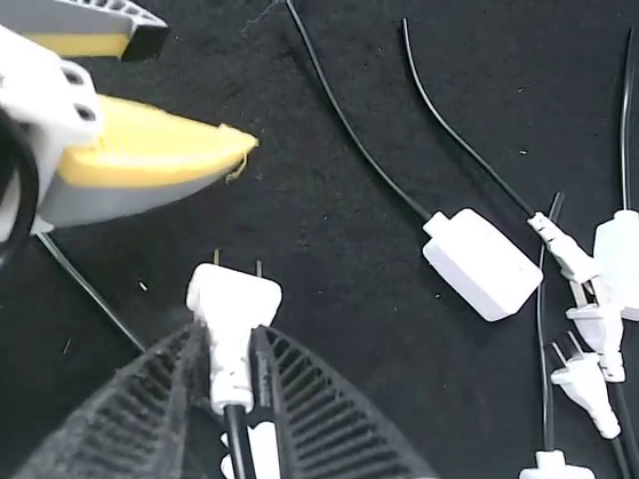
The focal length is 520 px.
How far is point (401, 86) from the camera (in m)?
0.267
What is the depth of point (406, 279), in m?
0.247
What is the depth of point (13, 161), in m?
0.096
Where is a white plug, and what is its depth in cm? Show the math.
Location: (474, 257)
Edge pixels: (433, 215), (522, 304)
Span in pixels = √((522 - 433)² + (304 - 215)²) = 126 px
Actual span ≈ 5.6 cm
Depth = focal length × actual span / span in pixels = 520 × 5.6 / 126 = 23.1 cm
